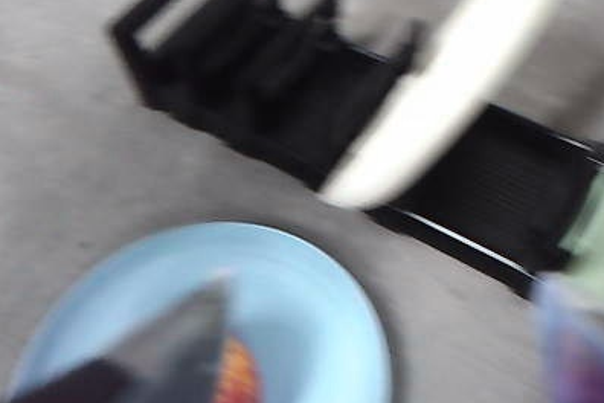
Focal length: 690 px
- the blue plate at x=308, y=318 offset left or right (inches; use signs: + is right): -1.8
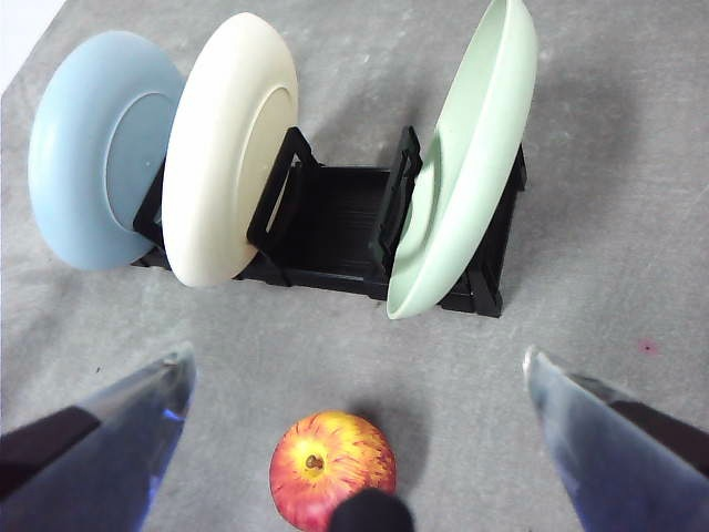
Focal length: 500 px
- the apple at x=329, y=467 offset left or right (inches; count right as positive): -0.7
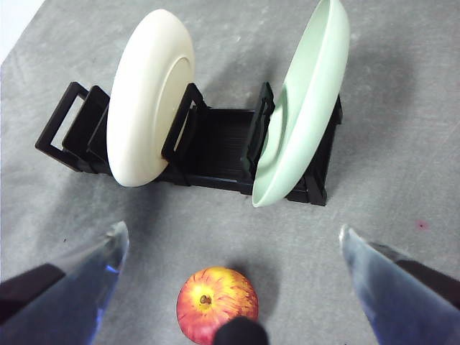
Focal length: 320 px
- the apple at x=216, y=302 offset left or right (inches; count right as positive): -0.6
